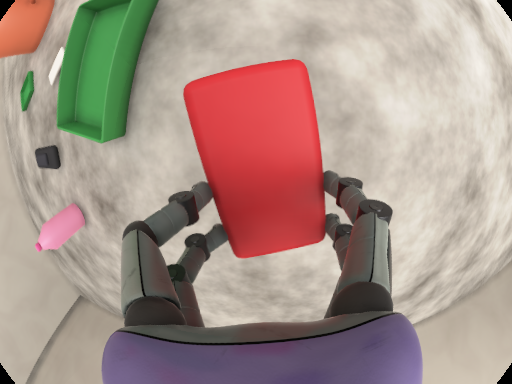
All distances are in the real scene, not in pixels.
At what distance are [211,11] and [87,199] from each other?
646mm

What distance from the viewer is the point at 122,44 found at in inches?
7.81

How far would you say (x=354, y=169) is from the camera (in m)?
0.322

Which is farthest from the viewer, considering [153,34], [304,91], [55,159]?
[55,159]

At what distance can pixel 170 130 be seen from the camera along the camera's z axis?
0.327 metres

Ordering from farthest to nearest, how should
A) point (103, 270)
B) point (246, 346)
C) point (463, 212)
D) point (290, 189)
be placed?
point (103, 270) > point (463, 212) > point (290, 189) > point (246, 346)

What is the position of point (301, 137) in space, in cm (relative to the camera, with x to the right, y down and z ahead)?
(2.7, -3.3, 10.6)

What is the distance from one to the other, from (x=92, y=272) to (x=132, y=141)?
934 millimetres

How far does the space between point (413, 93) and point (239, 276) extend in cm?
61.3

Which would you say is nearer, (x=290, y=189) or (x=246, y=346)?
(x=246, y=346)

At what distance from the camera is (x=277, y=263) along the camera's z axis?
44.4cm

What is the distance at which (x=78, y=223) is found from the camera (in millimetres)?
446

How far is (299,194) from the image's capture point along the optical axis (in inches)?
4.79

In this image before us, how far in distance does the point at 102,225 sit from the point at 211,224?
44.0 cm

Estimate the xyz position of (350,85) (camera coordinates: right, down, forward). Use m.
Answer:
(0.165, -0.186, 0.257)

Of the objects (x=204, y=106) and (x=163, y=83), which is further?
(x=163, y=83)

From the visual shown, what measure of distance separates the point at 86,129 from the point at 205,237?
0.447 metres

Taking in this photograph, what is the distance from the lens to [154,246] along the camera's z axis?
0.065 metres

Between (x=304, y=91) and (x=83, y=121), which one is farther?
(x=83, y=121)

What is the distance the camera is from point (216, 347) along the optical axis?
0.99 inches

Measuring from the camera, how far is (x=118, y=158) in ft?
1.200

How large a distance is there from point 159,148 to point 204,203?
0.304m

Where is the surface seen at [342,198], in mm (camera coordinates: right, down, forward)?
(50, 4, 99)
